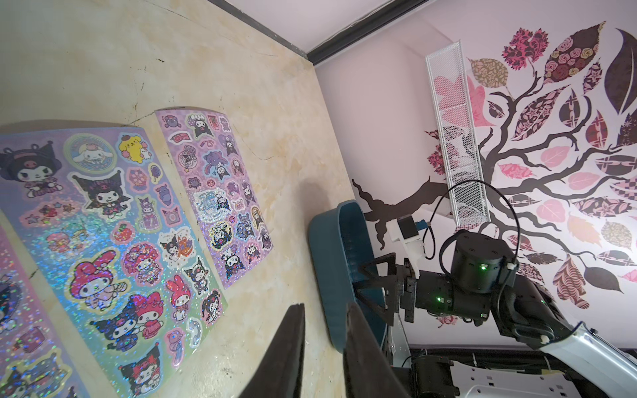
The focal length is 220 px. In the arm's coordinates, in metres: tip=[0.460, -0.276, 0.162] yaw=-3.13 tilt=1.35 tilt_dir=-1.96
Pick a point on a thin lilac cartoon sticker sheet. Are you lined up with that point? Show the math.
Thin lilac cartoon sticker sheet: at (91, 208)
Going straight down, the gripper lands at: (141, 337)
Gap right in the picture: about -0.060 m
Gap up in the picture: about 0.062 m
Picture right, in the arm's axes = (cos(yaw), sin(yaw)) = (cos(-3.13), sin(-3.13)) = (-1.000, -0.012)
Picture up, in the arm's axes = (-sin(yaw), cos(yaw)) = (0.012, -1.000)
Move = gap right * picture right + gap up * picture up = -0.060 * (-1.000, -0.012) + 0.062 * (0.012, -1.000) = (0.061, -0.061) m
New position = tip + move = (0.460, -0.276) + (0.061, -0.061) = (0.521, -0.337) m
Length of the move = sqrt(0.061^2 + (-0.061)^2) = 0.086 m
Lined up (within 0.02 m)? 0.086 >= 0.02, so no
